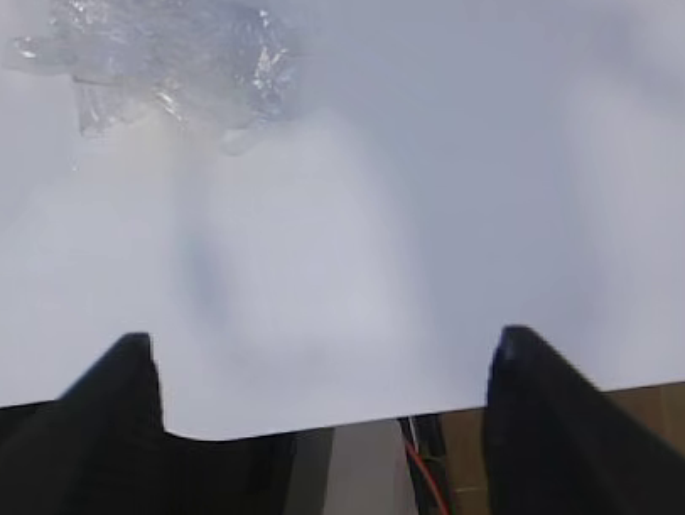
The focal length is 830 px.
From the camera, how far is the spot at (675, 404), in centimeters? The camera is separated from the spot at (675, 404) by 105.0 cm.
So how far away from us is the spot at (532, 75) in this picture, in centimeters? The camera is separated from the spot at (532, 75) by 29.2 cm.
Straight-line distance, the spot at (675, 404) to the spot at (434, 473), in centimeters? Going straight from the spot at (675, 404) to the spot at (434, 473) covers 31.1 cm.
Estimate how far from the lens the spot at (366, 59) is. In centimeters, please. The distance between the camera and the spot at (366, 59) comes out to 29.5 cm.
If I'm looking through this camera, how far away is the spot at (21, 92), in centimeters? The camera depth at the spot at (21, 92) is 30.6 cm.
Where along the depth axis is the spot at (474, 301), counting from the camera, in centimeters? The range from the camera to the spot at (474, 301) is 31.0 cm.
